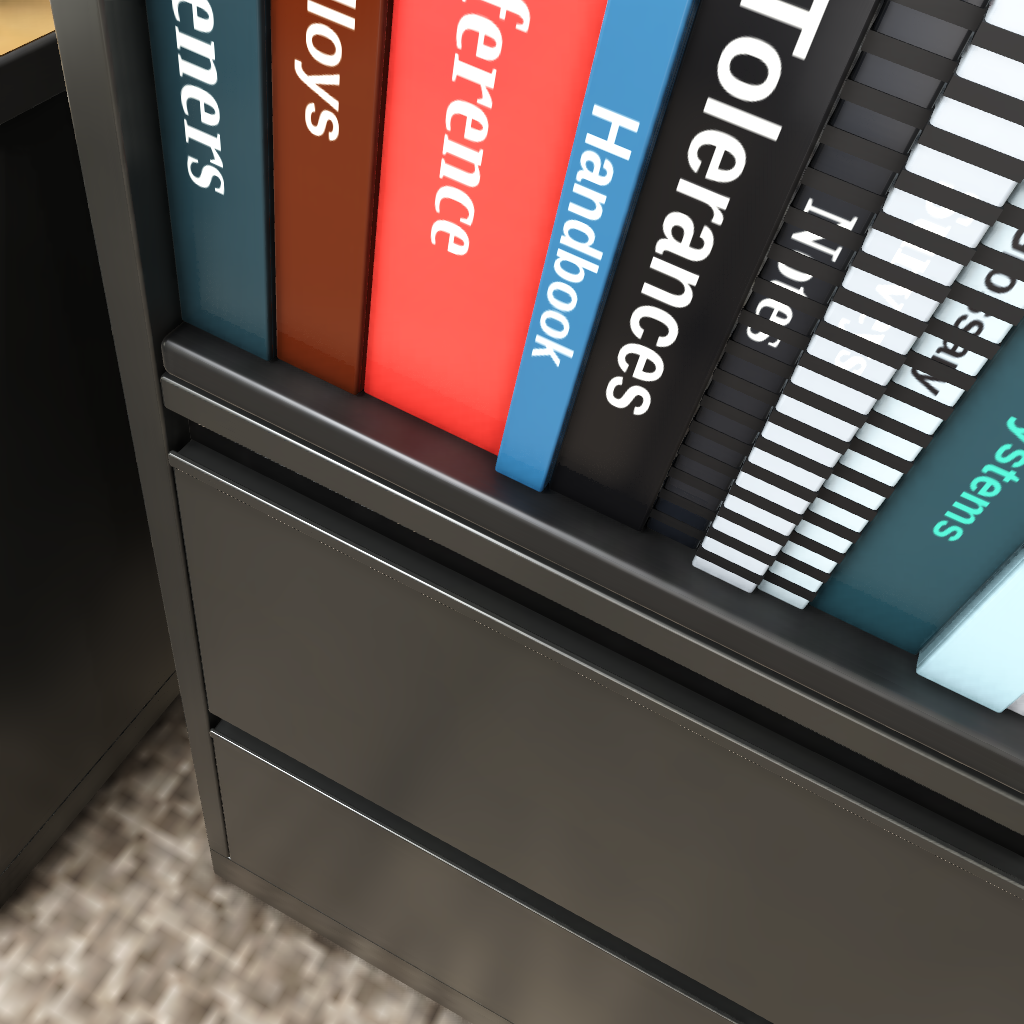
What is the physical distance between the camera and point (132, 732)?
983 mm

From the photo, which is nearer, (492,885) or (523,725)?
(523,725)

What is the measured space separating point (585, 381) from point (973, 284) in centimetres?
13.1

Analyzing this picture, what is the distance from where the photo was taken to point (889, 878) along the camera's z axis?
0.430m

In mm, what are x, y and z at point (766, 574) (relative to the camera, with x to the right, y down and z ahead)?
(98, 24, 371)

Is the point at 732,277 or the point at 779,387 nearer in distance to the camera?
the point at 732,277

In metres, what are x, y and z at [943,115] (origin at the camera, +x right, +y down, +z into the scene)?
(0.105, -0.097, 0.235)

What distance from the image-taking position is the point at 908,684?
36.4 cm

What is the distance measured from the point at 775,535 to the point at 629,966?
398mm

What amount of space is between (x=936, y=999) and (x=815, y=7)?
0.465 m

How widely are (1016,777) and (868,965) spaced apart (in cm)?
18.8

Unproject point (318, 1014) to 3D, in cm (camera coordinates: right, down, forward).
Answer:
(-17.6, 45.8, 88.0)

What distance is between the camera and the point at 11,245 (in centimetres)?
54.1

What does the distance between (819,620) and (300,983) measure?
72.3cm

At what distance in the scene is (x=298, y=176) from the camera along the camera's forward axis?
0.341m

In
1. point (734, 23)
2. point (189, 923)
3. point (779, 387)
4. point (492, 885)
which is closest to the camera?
point (734, 23)

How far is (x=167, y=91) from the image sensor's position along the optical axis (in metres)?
0.336

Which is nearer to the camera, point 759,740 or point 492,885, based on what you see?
point 759,740

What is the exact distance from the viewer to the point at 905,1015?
1.674ft

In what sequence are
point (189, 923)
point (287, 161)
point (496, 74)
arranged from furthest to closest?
point (189, 923), point (287, 161), point (496, 74)

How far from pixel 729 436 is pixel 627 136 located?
112 mm

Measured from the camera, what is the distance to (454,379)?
38.1 cm

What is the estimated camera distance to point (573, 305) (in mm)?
321
